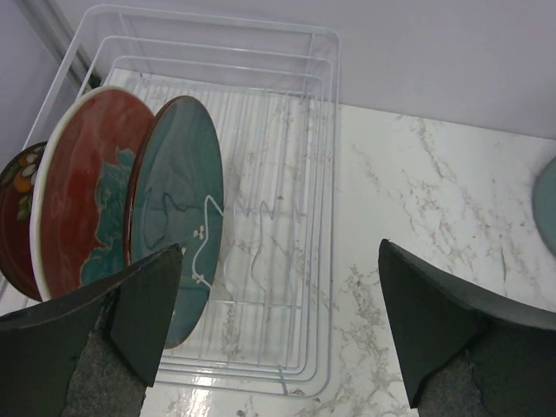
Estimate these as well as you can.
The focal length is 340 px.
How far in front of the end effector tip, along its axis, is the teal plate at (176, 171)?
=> The approach-axis offset between the TCP and the teal plate at (176, 171) is 4.7 inches.
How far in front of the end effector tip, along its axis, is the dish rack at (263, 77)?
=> The approach-axis offset between the TCP and the dish rack is 15.1 inches.
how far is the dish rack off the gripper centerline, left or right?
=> The off-center distance of the dish rack from the gripper centerline is 1.0 inches left.
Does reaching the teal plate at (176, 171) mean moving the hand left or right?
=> Relative to the end effector, the teal plate at (176, 171) falls on the left.
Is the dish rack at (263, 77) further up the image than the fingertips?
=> Yes.
